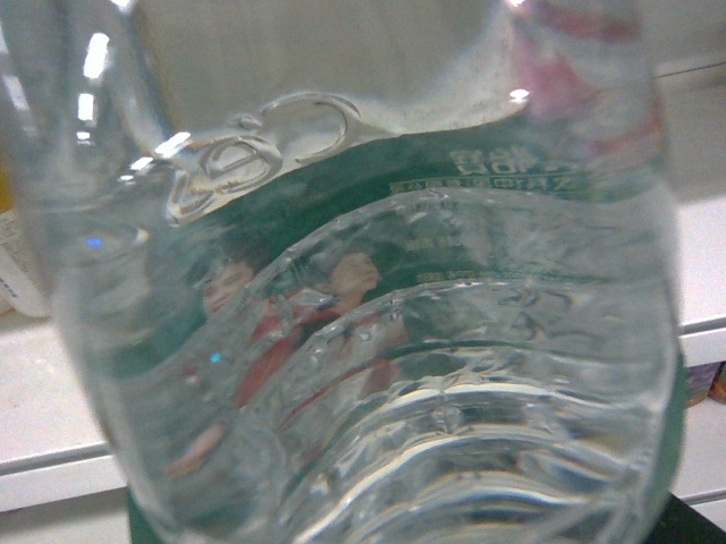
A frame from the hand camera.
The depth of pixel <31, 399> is 0.332 metres.
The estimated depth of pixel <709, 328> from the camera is 0.284 metres.
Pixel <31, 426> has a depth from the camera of 0.313 metres.
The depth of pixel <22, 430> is 0.312 metres.
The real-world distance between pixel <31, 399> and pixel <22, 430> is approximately 0.027 metres.
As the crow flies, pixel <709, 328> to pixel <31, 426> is 0.456 metres.
